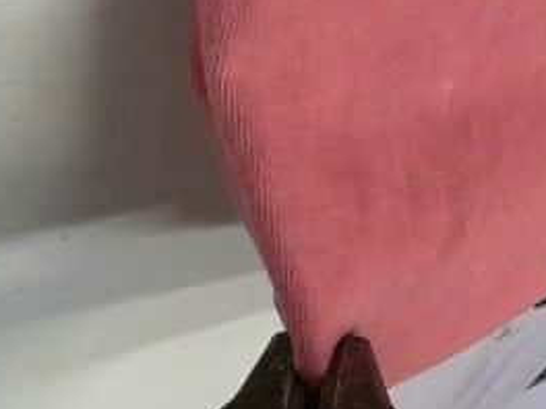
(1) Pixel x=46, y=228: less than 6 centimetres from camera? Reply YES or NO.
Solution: NO
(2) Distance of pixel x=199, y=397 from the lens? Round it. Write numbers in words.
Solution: Twenty-three centimetres
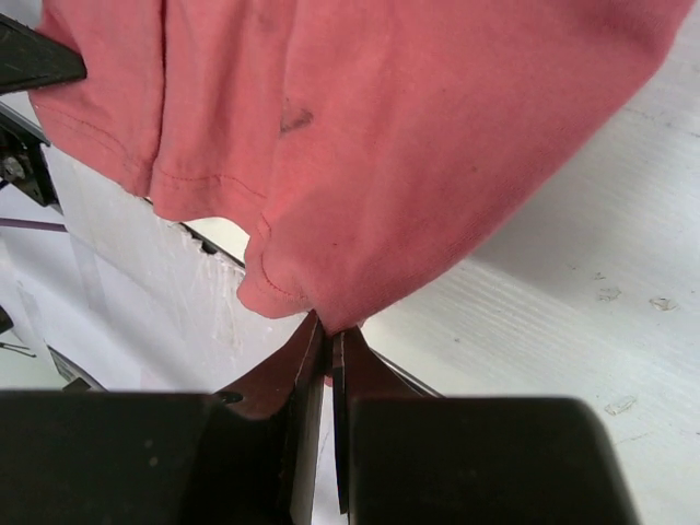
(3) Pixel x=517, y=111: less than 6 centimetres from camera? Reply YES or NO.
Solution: NO
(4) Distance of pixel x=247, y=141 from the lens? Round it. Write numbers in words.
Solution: Twenty centimetres
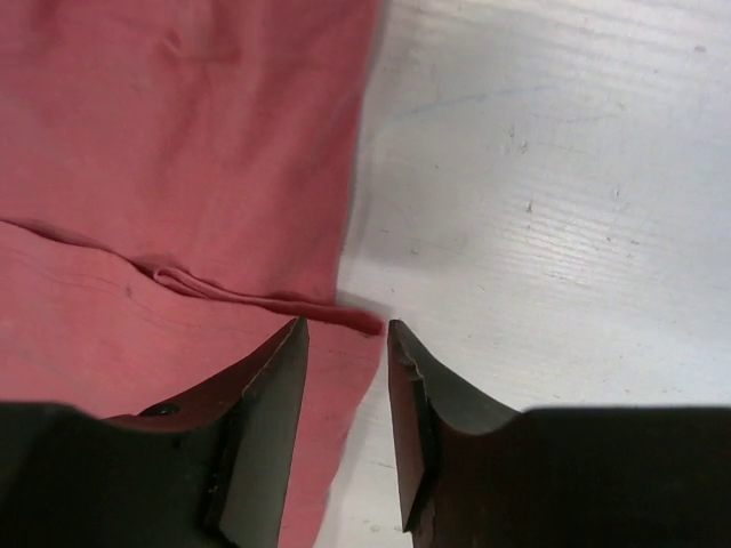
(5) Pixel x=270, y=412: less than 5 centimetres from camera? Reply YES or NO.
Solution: NO
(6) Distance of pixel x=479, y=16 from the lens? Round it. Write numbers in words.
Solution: Fourteen centimetres
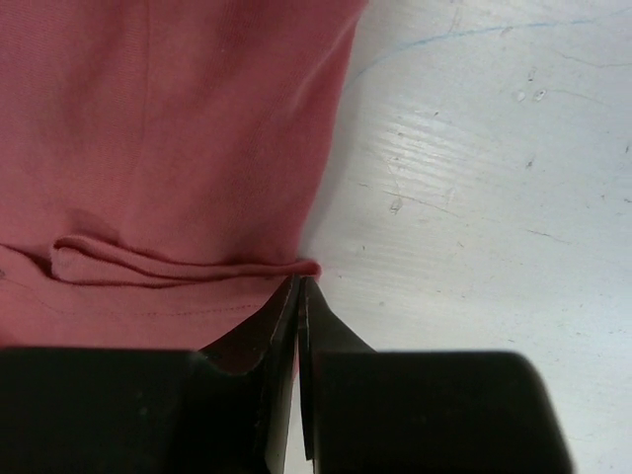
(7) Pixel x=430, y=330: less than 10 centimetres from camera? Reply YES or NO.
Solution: NO
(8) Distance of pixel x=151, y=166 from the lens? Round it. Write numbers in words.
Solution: Thirteen centimetres
